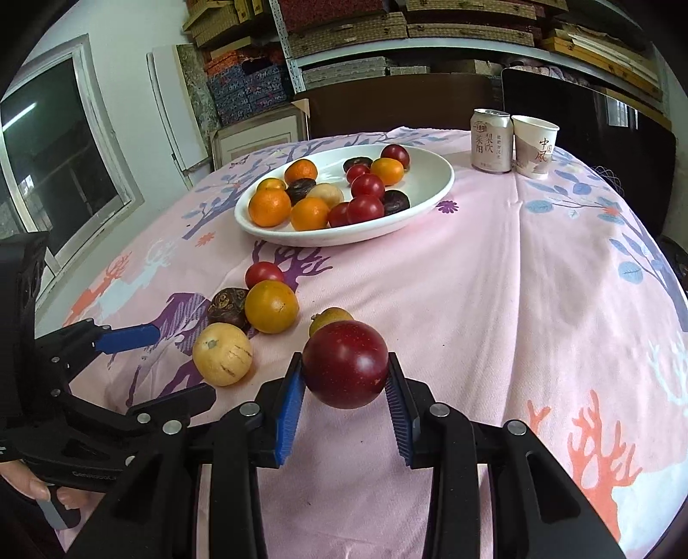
So which is further, the spot at <363, 274> or the spot at <158, 269>?
The spot at <158, 269> sits farther back.
From this vantage point, how far off is the spot at <230, 147>? A rough figure will do.
I'd say 1205 millimetres.
I want to know how far the spot at <363, 274> is from the spot at <530, 284>. A rough figure will do.
Around 131 millimetres.
Report the point-to-point distance between the spot at <556, 337> and the spot at <127, 353>. A rough figure will do.
approx 369 millimetres
Checking: how far is the spot at <530, 284> from my camera right now? A rough figure will do.
Approximately 162 millimetres.
How do the spot at <127, 353> and the spot at <556, 337> compare, which is closer to the camera?
The nearer one is the spot at <556, 337>.
Camera distance of the spot at <418, 184>? A rough figure will do.
Around 287 millimetres.
